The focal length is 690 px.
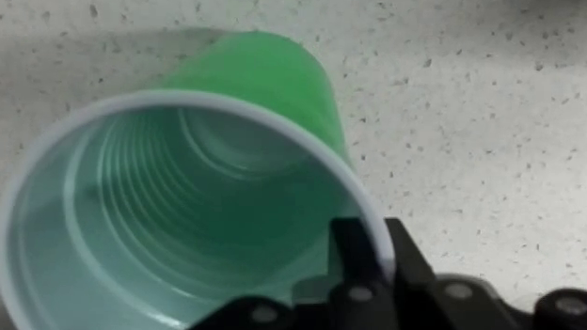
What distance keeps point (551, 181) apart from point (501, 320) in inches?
8.65

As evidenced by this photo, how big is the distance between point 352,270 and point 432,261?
218 millimetres

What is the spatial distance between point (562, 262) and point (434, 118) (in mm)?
113

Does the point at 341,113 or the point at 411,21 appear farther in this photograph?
the point at 341,113

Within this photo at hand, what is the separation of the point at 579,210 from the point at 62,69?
243 mm

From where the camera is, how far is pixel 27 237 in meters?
0.15

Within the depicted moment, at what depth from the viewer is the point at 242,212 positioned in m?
0.23

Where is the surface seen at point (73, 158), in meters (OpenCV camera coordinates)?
(-0.055, -0.002, 0.169)

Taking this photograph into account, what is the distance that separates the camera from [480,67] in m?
0.29

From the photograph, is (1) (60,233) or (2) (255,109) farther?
(1) (60,233)

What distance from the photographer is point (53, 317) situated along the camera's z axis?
16.1cm

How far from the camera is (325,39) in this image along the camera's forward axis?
0.28 m

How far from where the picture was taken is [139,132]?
0.683ft

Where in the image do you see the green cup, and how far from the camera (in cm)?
(201,199), 22.4 cm

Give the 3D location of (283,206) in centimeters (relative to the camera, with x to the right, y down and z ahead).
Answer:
(-0.3, 1.4, 22.7)

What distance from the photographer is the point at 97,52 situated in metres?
0.28

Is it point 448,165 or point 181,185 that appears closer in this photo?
point 181,185

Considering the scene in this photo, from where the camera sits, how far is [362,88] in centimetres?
29.2
